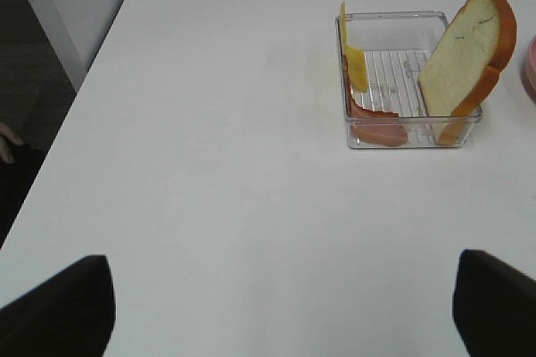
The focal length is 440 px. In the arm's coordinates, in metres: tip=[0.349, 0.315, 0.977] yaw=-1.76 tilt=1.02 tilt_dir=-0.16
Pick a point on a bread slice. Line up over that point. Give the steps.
Bread slice: at (473, 53)
Spot straight below the gripper: below the picture
Gap right in the picture ≈ 0.176 m
Gap up in the picture ≈ 0.296 m
Picture right, in the arm's axes = (cos(yaw), sin(yaw)) = (cos(-1.76), sin(-1.76)) = (-0.188, -0.982)
Picture up, in the arm's axes = (-sin(yaw), cos(yaw)) = (0.982, -0.188)
Move = gap right * picture right + gap up * picture up = 0.176 * (-0.188, -0.982) + 0.296 * (0.982, -0.188) = (0.258, -0.228) m
Target = tip + move = (0.349, 0.315) + (0.258, -0.228) = (0.607, 0.087) m
Length of the move = sqrt(0.258^2 + (-0.228)^2) = 0.344 m
Lined up before the move (within 0.02 m)? 0.344 >= 0.02, so no
